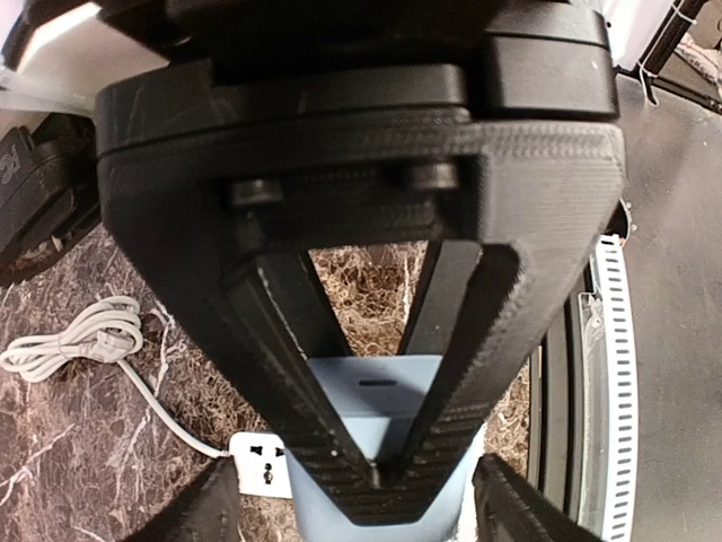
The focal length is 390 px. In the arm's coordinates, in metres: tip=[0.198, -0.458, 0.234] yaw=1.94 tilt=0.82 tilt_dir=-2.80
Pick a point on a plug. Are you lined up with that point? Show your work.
Plug: pixel (260, 452)
Where the gripper would land if lowered vertically: (361, 477)
Gap right in the picture ≈ -0.071 m
Gap up in the picture ≈ -0.006 m, after correcting for the viewing angle (in raw pixels, the point is above the landing spot)
Picture right, in the arm's axes = (cos(yaw), sin(yaw)) = (cos(1.94), sin(1.94)) = (-0.361, 0.933)
Picture up, in the arm's axes = (-sin(yaw), cos(yaw)) = (-0.933, -0.361)
Move = gap right × picture right + gap up × picture up = -0.071 × (-0.361, 0.933) + (-0.006) × (-0.933, -0.361) = (0.031, -0.064) m
Goal = tip + move = (0.198, -0.458) + (0.031, -0.064) = (0.229, -0.522) m
Length of the move = √(0.031² + (-0.064)²) = 0.071 m
Lined up (within 0.02 m)? 0.071 ≥ 0.02, so no
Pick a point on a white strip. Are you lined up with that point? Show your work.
White strip: pixel (613, 285)
Where the gripper would land if lowered vertically: (361, 477)
Gap right in the picture ≈ 0.274 m
Gap up in the picture ≈ 0.131 m
Picture right, in the arm's axes = (cos(yaw), sin(yaw)) = (cos(1.94), sin(1.94)) = (-0.361, 0.933)
Picture up, in the arm's axes = (-sin(yaw), cos(yaw)) = (-0.933, -0.361)
Move = gap right × picture right + gap up × picture up = 0.274 × (-0.361, 0.933) + 0.131 × (-0.933, -0.361) = (-0.221, 0.208) m
Goal = tip + move = (0.198, -0.458) + (-0.221, 0.208) = (-0.023, -0.250) m
Length of the move = √((-0.221)² + 0.208²) = 0.303 m
Lined up (within 0.02 m)? 0.303 ≥ 0.02, so no
